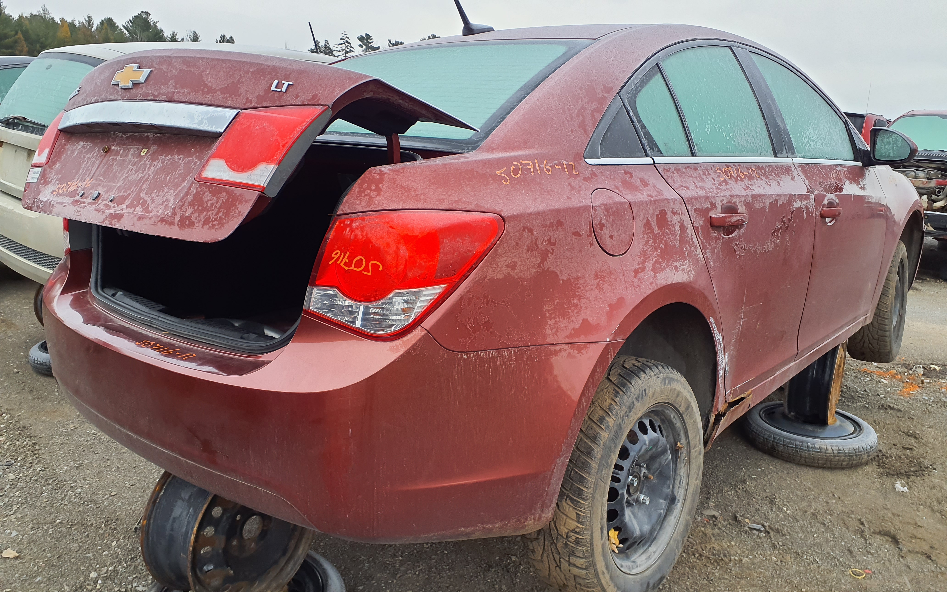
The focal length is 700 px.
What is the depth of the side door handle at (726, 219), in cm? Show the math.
Edges: (709, 220), (747, 219)
Physical size ≈ 10.4 cm
Size in pixels = √((747 − 709)² + (220 − 219)²) = 38 px
Distance = focal length × physical size / size in pixels = 700 × 10.4 / 38 = 191.6 cm
